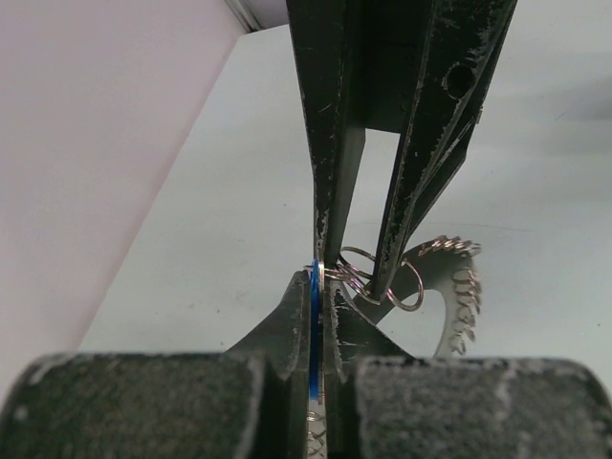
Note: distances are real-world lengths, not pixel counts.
Q: Quick check: how far is pixel column 610, row 270 from pixel column 477, row 330?
A: I get 12.9 centimeters.
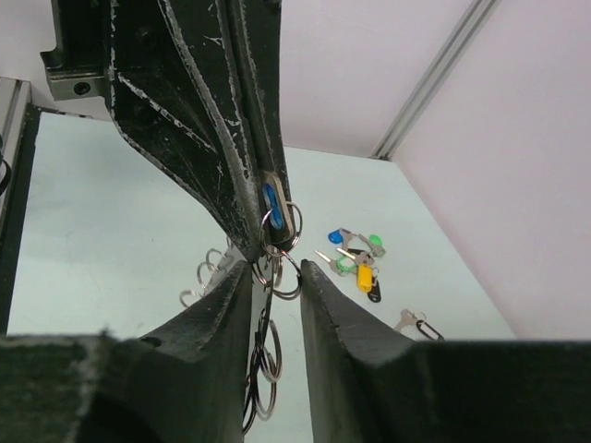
Q: Quick check: how far is pixel column 249, row 318 from pixel column 279, row 314?
A: I get 37.6 centimeters.
